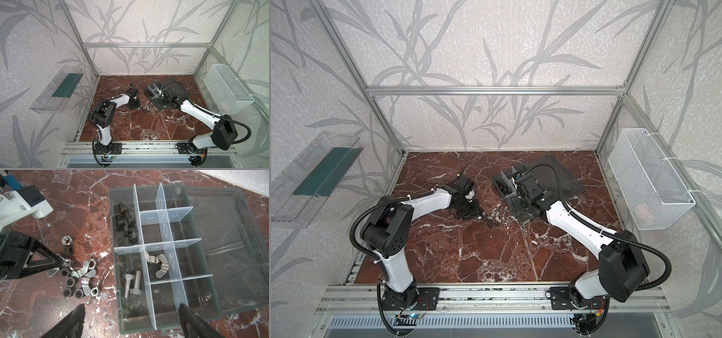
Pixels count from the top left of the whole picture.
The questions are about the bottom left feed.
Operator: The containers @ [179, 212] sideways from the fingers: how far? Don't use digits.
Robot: Right by twelve centimetres
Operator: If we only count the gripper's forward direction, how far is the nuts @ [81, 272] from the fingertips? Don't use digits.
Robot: Twelve centimetres
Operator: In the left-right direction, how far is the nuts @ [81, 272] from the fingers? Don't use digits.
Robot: Left by eleven centimetres
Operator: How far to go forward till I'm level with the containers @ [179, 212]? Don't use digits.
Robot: Nineteen centimetres
